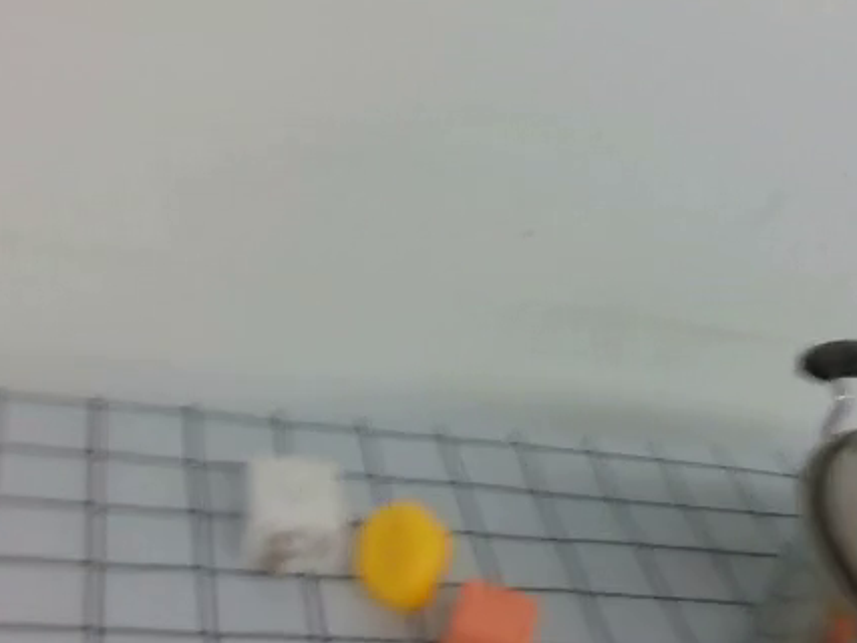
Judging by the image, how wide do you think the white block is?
Approximately 1.8 inches
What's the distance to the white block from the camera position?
Approximately 23.0 inches
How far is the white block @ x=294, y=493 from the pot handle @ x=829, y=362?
Approximately 10.5 inches
